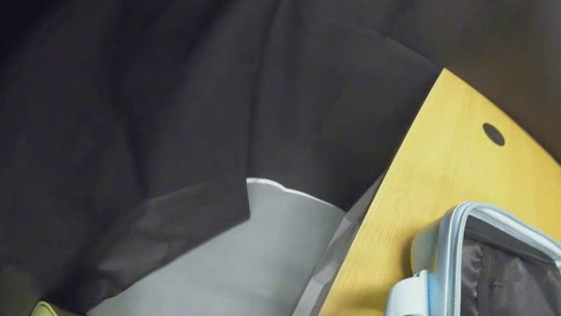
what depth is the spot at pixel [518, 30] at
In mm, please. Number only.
358
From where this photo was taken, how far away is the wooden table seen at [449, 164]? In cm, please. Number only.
32.8
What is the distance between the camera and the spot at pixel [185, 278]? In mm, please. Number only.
805
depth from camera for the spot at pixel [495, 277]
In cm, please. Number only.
18.1
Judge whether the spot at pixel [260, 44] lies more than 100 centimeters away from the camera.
no
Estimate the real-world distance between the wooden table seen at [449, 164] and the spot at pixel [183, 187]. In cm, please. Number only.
62.6
